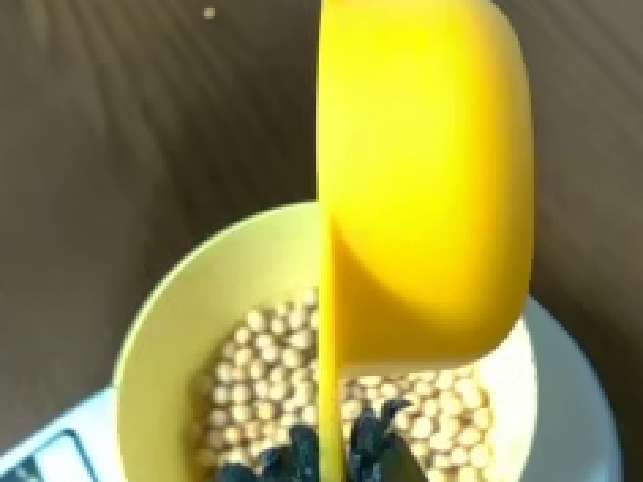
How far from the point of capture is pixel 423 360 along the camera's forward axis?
0.11 meters

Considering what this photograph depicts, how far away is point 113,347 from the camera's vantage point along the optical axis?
1.176 ft

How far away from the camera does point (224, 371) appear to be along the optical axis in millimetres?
289

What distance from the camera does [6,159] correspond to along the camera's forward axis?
1.373 ft

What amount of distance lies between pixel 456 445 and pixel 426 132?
0.18 metres

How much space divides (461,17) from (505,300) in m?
0.04

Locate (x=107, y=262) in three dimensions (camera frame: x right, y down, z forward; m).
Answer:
(-0.091, 0.009, 0.379)

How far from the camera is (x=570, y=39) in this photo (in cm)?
40.0

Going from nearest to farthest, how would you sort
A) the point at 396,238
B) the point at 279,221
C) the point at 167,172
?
the point at 396,238 < the point at 279,221 < the point at 167,172

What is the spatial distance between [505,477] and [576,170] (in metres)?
0.17

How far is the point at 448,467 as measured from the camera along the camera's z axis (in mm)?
266

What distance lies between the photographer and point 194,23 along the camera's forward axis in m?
0.45

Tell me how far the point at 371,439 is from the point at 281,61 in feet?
1.14

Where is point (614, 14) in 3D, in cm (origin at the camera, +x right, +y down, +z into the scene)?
(13.5, -10.4, 40.4)

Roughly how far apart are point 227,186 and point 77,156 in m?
0.08

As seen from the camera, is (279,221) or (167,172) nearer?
(279,221)

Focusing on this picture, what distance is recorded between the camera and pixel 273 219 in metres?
0.28

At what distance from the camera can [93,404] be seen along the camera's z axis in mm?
321

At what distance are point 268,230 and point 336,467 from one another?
0.20 m

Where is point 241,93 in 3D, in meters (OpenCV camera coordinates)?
(-0.038, -0.070, 0.416)

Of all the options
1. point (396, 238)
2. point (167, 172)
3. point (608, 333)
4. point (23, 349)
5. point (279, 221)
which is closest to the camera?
point (396, 238)

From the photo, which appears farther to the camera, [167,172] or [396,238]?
[167,172]
